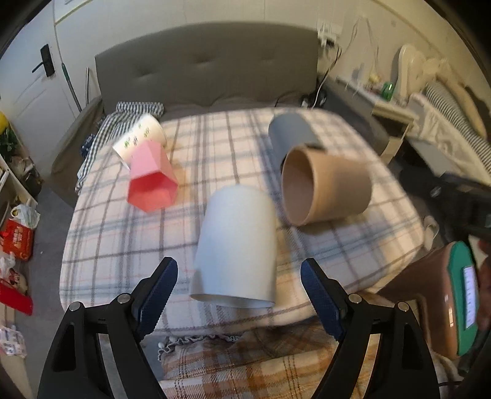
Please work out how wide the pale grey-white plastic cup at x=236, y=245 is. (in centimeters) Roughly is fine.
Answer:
6 cm
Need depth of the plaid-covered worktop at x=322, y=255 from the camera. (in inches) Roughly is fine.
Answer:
8 in
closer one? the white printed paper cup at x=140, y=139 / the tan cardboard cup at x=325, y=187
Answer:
the tan cardboard cup
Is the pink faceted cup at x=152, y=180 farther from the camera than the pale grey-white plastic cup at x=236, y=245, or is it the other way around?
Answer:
the pink faceted cup
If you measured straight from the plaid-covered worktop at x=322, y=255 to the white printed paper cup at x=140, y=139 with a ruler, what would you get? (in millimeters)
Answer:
305 mm
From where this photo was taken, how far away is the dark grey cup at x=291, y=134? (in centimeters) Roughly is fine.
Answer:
23 cm
